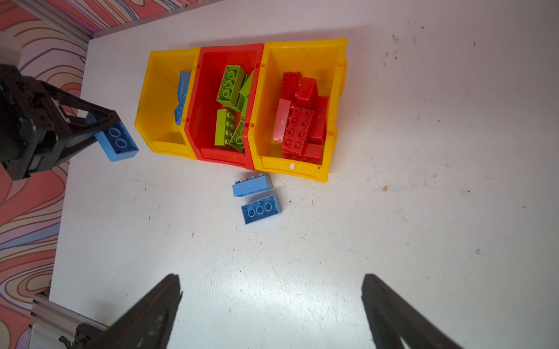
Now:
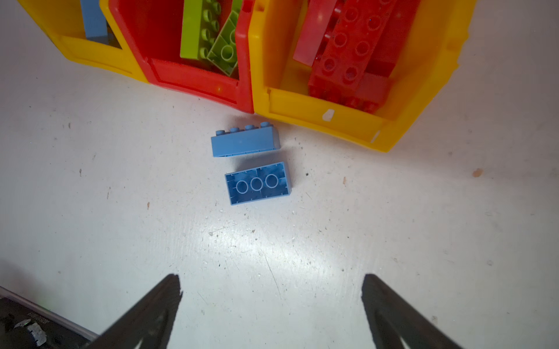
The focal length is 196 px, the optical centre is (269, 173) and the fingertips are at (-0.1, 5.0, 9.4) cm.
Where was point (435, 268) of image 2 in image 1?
[376, 252]
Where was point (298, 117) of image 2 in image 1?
[278, 168]
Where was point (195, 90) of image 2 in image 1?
[222, 161]
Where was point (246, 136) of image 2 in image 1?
[252, 182]
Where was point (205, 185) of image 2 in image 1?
[229, 216]
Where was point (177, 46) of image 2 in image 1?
[213, 140]
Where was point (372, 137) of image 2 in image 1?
[316, 175]
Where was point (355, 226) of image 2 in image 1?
[323, 231]
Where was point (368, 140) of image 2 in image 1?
[315, 176]
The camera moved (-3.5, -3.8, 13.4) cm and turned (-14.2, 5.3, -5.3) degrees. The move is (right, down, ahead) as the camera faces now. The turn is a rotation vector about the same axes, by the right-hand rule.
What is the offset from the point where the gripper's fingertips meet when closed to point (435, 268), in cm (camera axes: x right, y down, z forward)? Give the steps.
In image 1: (376, 252)
Lens distortion: small
Corrected for the turn = (376, 252) rotated by (14.2, -5.3, 5.3) degrees = (343, 205)
Disparity in x = 343 − 435 = -92 px
Pixels from centre = 343 − 269 = 74 px
Depth = (focal length × move right − pixels from centre × move ahead) ÷ disparity = (196 × (-3.5) − 74 × 13.4) ÷ (-92) = (-686 − 991.6) ÷ (-92) = -1677.6 ÷ (-92) = 18.2 cm
Right of the camera ≈ 15.5 cm
Down from the camera ≈ 8.3 cm
From the fingertips = (right, down, depth) − fingertips = (15.5, 8.3, 18.2) − (-0.1, 5.0, 9.4) = (15.6, 3.3, 8.8) cm
Would the fingertips close on that exact spot? no
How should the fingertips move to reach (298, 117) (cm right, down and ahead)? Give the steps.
In image 1: (278, 168)
Lens distortion: small
Corrected for the turn = (278, 168) rotated by (14.2, -5.3, 5.3) degrees = (263, 118)
Disparity in x = 263 − 298 = -35 px
Pixels from centre = 263 − 269 = -6 px
Depth = (focal length × move right − pixels from centre × move ahead) ÷ disparity = (196 × (-3.5) − (-6) × 13.4) ÷ (-35) = (-686 − (-80.4)) ÷ (-35) = -605.6 ÷ (-35) = 17.3 cm
Right of the camera ≈ 2.6 cm
Down from the camera ≈ -4.7 cm
From the fingertips = (right, down, depth) − fingertips = (2.6, -4.7, 17.3) − (-0.1, 5.0, 9.4) = (2.7, -9.7, 7.9) cm
Would the fingertips close on that exact spot? no
